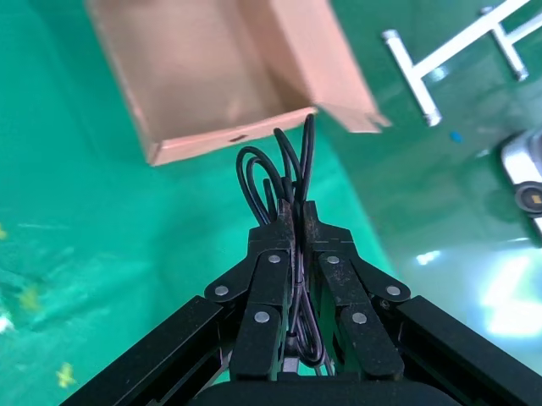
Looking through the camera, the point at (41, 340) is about 27.9 centimetres away.
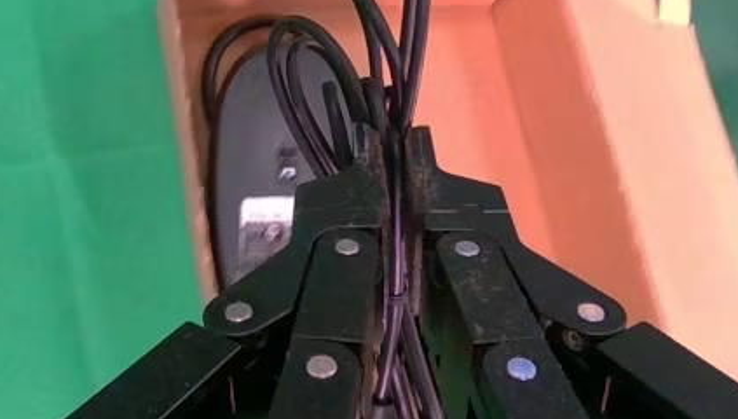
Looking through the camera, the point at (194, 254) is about 31.1 centimetres away.
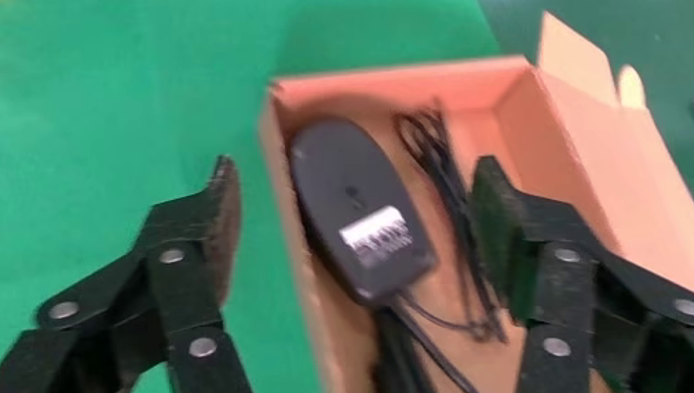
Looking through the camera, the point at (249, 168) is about 36.3 centimetres away.
